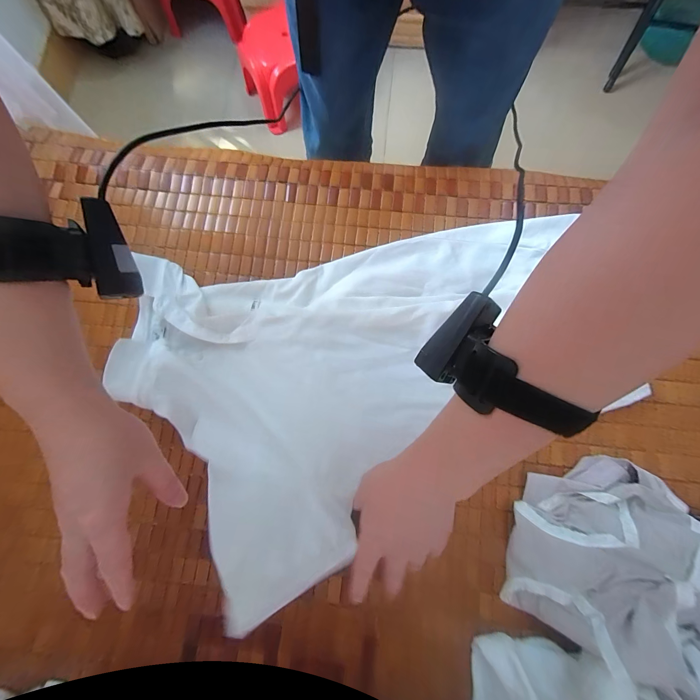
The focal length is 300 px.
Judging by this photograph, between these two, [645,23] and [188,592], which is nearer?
[188,592]

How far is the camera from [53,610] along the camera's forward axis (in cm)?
41.1

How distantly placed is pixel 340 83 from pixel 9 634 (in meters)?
0.905

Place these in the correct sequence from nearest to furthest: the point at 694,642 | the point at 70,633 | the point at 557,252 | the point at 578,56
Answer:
1. the point at 557,252
2. the point at 694,642
3. the point at 70,633
4. the point at 578,56

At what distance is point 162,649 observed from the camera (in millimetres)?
391

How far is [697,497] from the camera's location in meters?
0.404

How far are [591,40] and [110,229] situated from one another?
1.983 metres

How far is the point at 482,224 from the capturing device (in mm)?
481

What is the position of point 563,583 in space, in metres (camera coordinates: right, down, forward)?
(0.249, 0.271, 0.350)

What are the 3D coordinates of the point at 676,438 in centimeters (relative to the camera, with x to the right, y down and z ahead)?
(46.0, 12.5, 42.3)

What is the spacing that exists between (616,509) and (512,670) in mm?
227

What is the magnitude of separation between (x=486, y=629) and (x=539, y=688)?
6.4 cm

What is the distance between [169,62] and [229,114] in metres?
0.277

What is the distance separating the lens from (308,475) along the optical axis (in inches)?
13.80

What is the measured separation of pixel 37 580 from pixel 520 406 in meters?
0.650

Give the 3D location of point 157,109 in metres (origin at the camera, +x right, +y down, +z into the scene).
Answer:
(-0.761, -0.950, 1.188)

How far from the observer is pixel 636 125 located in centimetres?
117.5

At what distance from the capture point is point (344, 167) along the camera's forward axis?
514 millimetres

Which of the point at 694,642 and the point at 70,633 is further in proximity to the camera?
the point at 70,633

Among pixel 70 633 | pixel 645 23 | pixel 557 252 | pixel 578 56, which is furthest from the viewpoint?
pixel 578 56

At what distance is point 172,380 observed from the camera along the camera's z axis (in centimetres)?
40.5

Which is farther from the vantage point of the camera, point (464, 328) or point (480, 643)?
point (480, 643)

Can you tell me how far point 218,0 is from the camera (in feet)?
3.502
